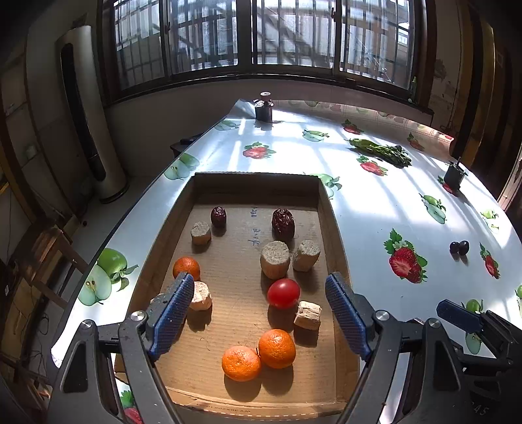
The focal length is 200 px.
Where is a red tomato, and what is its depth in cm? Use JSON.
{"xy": [284, 293], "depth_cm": 17.2}
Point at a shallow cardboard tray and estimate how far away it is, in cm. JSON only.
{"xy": [332, 228], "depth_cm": 22.7}
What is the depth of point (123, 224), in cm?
24.0
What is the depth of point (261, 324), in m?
0.17
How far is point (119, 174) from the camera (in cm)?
150.5
